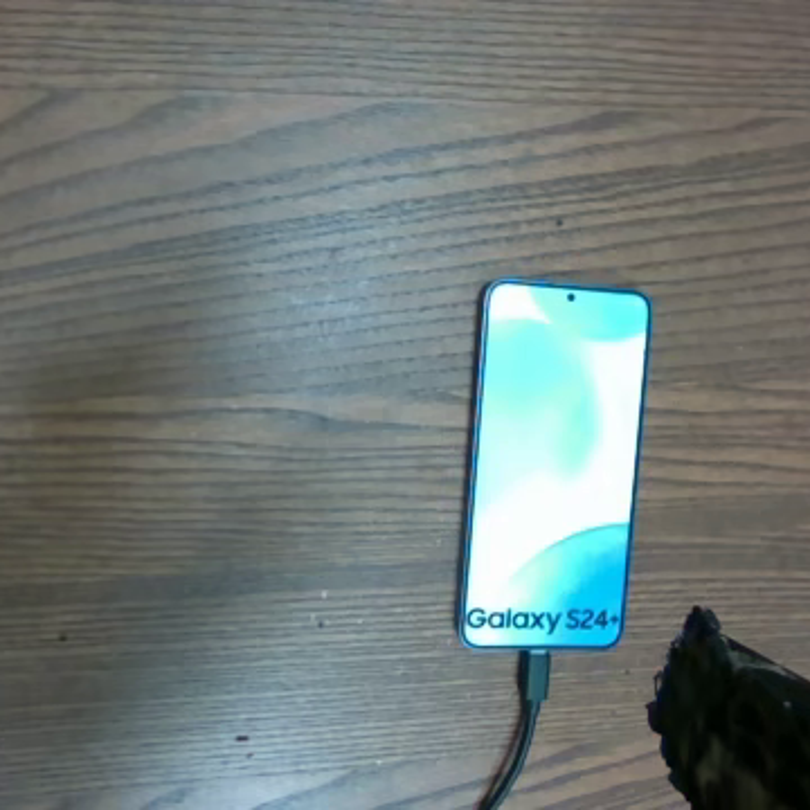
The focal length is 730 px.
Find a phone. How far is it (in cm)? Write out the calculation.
Pixel: (561, 334)
Endpoints: (541, 647), (568, 286)
Apparent size = sqrt((568 - 541)**2 + (647 - 286)**2) = 362 px
Physical size ~ 15.6 cm
Distance from the camera = focal length * physical size / apparent size = 730 * 15.6 / 362 = 31.5 cm
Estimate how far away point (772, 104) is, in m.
0.325
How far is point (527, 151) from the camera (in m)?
0.309
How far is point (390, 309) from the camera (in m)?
0.305
